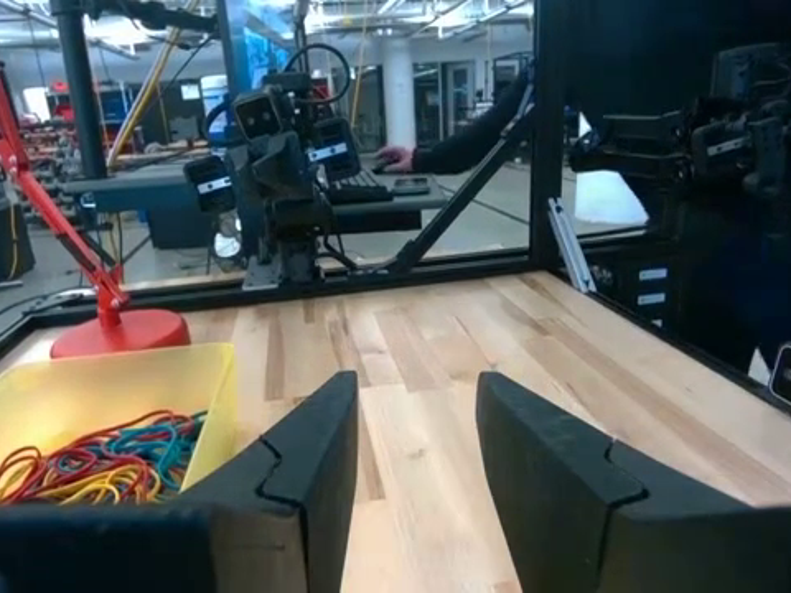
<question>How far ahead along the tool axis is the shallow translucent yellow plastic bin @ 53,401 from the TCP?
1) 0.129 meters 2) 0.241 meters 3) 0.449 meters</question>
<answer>2</answer>
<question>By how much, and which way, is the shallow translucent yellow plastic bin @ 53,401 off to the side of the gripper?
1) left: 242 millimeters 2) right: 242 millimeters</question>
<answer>1</answer>
